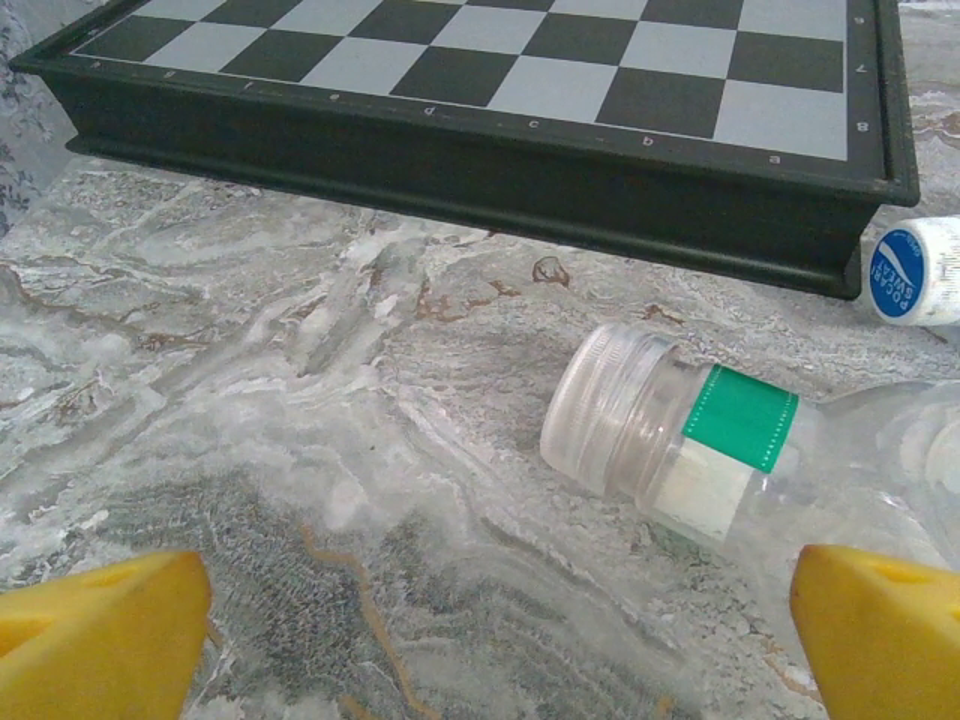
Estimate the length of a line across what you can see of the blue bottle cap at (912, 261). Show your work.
Actual size ~ 2.8 cm
Edges: (912, 219), (912, 324)
Size in the image = 324 - 219 = 105 px
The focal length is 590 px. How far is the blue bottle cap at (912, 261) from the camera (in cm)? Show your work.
Depth = focal length * actual size / size in the image = 590 * 2.8 / 105 = 15.7 cm
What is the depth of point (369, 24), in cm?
25.9
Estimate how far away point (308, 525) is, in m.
0.163
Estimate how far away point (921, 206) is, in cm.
22.6
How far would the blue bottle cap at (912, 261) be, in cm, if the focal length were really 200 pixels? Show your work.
Depth = focal length * actual size / size in the image = 200 * 2.8 / 105 = 5.3 cm
